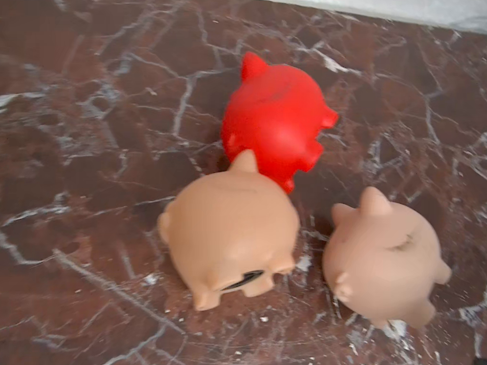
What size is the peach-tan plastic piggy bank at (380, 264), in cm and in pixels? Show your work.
Actual size ≈ 11.0 cm
Opposite edges: (354, 310), (412, 210)
Apparent size = √((412 - 354)² + (310 - 210)²) = 116 px
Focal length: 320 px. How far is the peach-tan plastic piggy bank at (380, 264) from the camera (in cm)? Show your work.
Distance = focal length · actual size / apparent size = 320 · 11.0 / 116 = 30.3 cm
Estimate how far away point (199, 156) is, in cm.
36.9
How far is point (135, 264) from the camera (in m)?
0.312
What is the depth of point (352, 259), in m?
0.304
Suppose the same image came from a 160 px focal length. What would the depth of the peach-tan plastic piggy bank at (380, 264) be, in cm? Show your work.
Distance = focal length · actual size / apparent size = 160 · 11.0 / 116 = 15.2 cm
